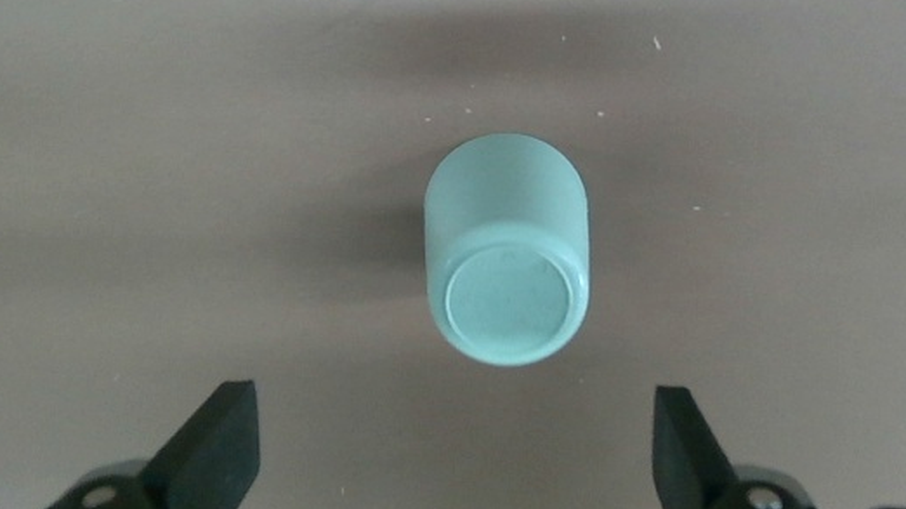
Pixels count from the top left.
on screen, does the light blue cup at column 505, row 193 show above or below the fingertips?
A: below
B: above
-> B
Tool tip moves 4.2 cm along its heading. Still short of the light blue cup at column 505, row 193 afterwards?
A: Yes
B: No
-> A
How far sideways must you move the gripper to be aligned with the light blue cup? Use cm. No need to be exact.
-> right: 1 cm
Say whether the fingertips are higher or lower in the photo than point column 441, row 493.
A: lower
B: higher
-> B
